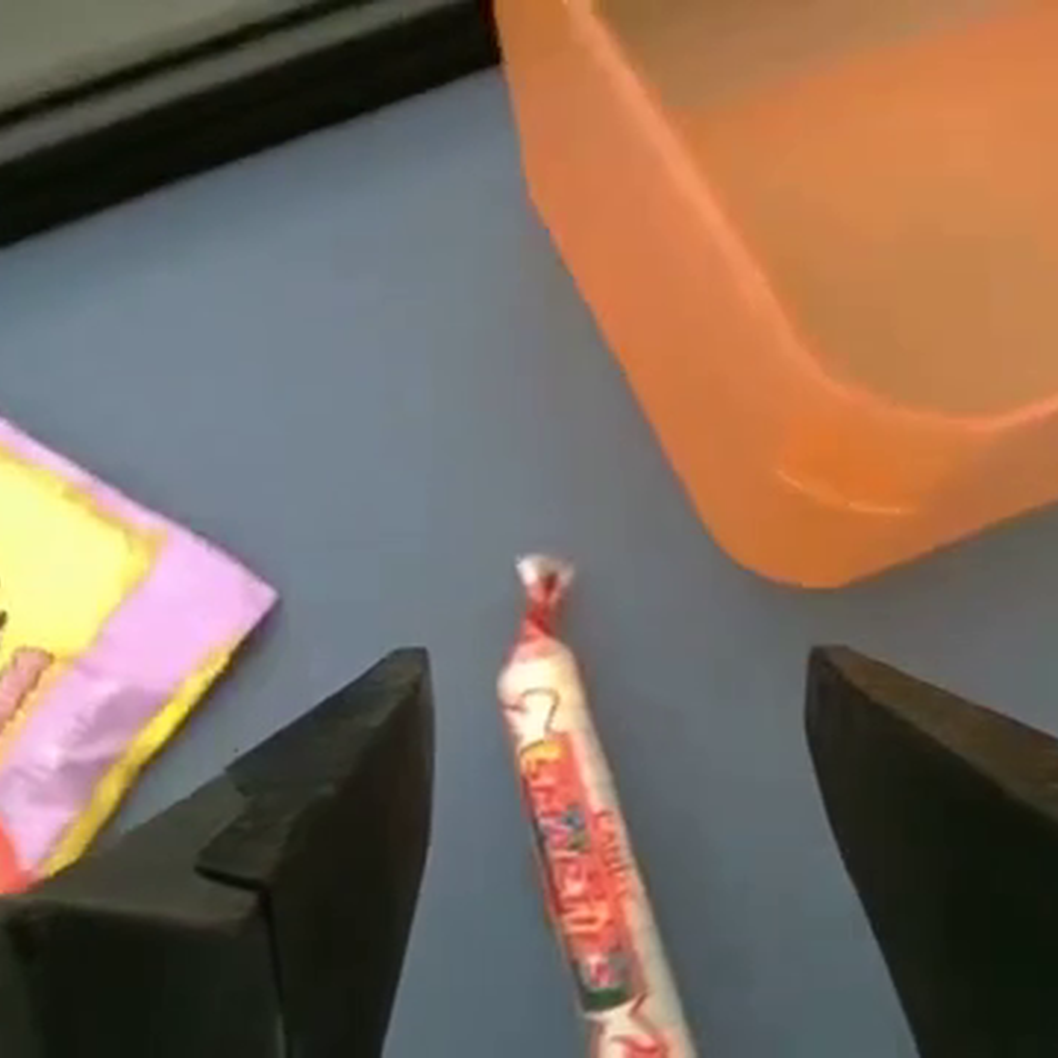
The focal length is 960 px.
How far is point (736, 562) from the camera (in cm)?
15.8
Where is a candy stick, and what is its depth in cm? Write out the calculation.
Location: (577, 809)
Opposite edges: (533, 825), (618, 803)
Span in pixels = √((618 − 533)² + (825 − 803)²) = 88 px
Actual span ≈ 1.2 cm
Distance = focal length × actual span / span in pixels = 960 × 1.2 / 88 = 13.1 cm
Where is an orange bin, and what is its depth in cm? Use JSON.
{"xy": [991, 268], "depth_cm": 17.9}
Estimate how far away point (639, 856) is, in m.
0.137
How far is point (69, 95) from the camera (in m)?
0.178
